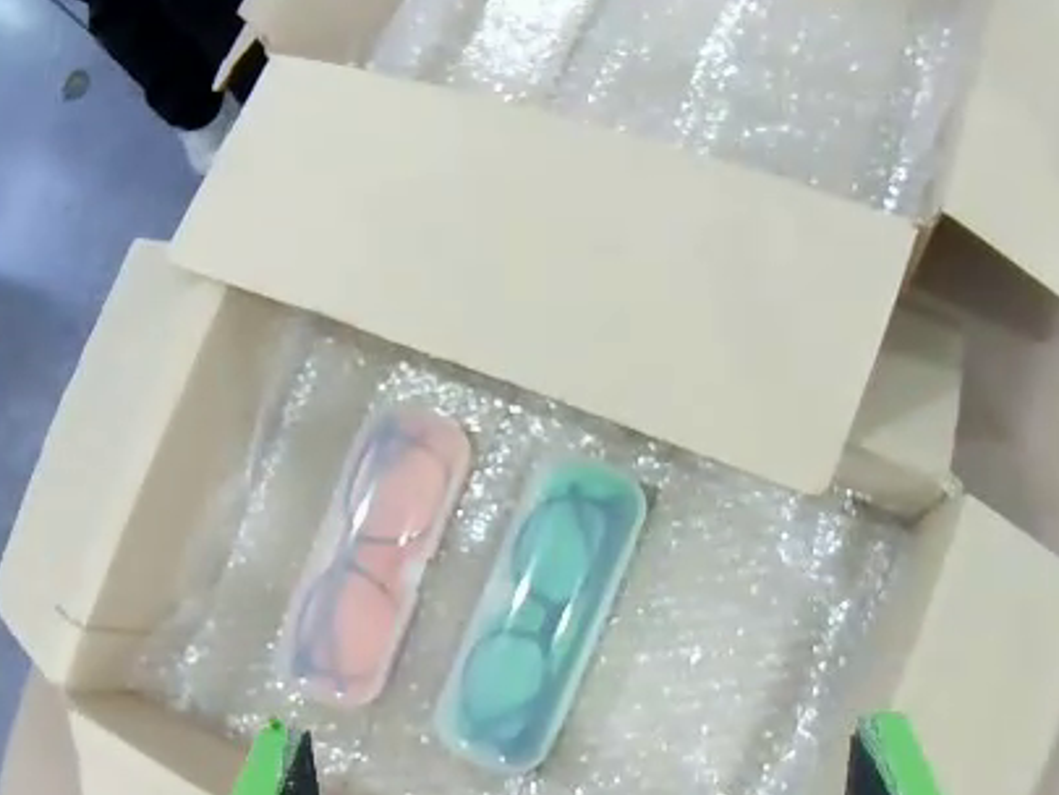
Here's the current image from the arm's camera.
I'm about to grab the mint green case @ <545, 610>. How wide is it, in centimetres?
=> Maybe 6.5 cm.
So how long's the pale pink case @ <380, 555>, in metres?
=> close to 0.169 m
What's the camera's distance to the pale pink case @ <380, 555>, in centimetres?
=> The camera is 50.6 cm from the pale pink case @ <380, 555>.
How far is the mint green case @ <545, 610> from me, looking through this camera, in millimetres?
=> Depth: 464 mm.
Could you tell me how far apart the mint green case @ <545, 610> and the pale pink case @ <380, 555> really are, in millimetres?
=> Looks like 101 mm.
